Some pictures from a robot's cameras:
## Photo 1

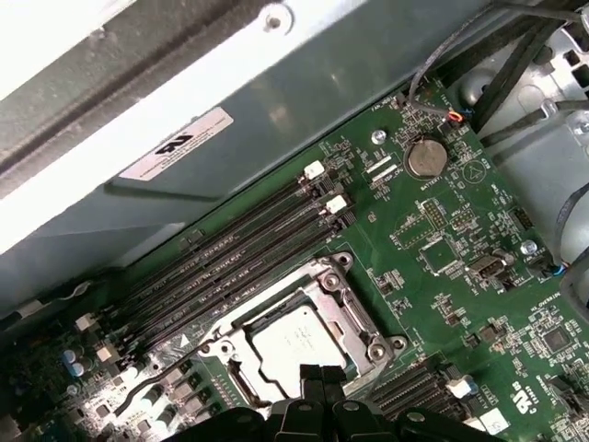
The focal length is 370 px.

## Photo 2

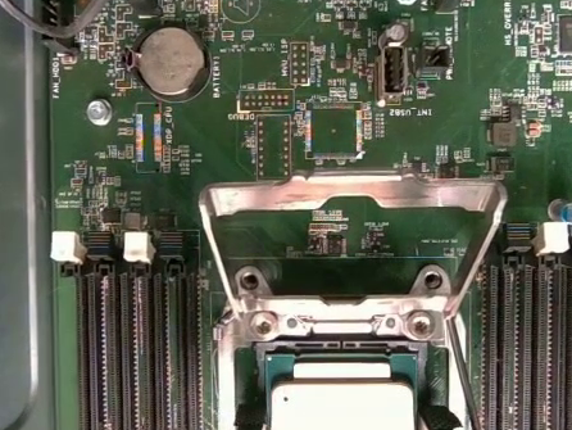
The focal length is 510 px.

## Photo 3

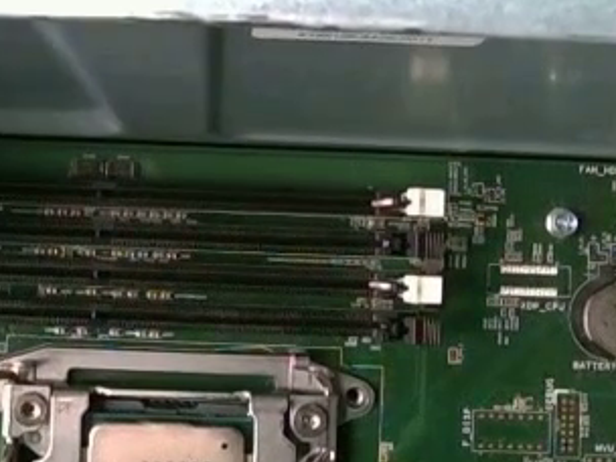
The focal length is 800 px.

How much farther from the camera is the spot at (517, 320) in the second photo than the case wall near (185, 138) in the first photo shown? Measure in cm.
5.8
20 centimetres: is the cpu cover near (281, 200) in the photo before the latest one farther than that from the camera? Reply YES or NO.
NO
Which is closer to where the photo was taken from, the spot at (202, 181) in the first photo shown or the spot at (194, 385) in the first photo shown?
spot at (202, 181) in the first photo shown
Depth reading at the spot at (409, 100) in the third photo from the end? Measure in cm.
18.1
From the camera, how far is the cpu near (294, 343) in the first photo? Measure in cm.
19.8
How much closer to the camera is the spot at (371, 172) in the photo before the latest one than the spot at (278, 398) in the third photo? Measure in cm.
4.7
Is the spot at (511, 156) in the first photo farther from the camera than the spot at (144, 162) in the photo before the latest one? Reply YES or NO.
YES
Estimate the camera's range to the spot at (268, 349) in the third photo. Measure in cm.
20.5
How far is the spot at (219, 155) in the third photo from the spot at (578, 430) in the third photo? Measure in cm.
11.6
